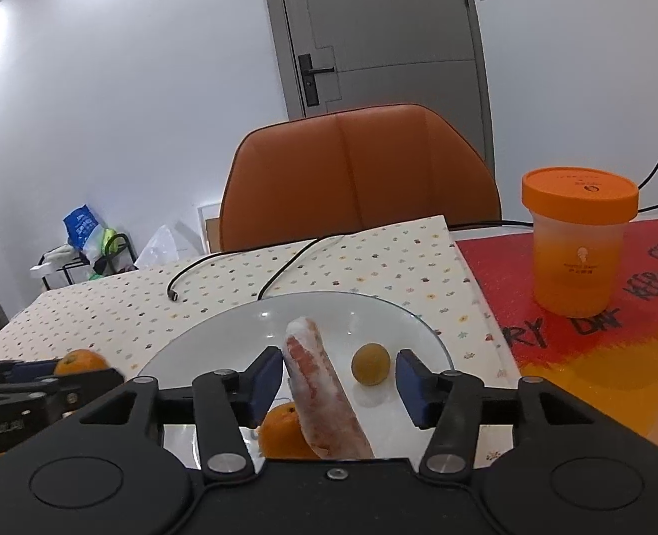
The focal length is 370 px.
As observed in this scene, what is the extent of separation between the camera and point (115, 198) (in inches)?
68.17

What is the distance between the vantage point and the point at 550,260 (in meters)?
0.257

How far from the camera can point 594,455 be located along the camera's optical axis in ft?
0.159

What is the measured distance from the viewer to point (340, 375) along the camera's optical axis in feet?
0.813

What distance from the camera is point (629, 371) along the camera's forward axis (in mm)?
191

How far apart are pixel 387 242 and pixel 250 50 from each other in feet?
4.596

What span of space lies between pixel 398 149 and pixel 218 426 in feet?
2.053

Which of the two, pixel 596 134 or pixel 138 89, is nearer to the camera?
pixel 596 134

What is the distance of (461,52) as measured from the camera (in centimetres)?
135.1

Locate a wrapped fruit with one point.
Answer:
(325, 401)

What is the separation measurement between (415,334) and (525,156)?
126.2 centimetres

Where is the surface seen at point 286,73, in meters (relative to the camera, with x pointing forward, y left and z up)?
(1.444, 0.188, 0.831)

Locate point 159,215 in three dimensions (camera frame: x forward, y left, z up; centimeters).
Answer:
(176.6, 87.1, 26.4)

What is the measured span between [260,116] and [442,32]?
2.917 ft

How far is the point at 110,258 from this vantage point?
66.62 inches

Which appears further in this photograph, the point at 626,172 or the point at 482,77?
the point at 482,77

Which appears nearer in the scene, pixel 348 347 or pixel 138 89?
pixel 348 347

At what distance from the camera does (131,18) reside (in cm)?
132.4
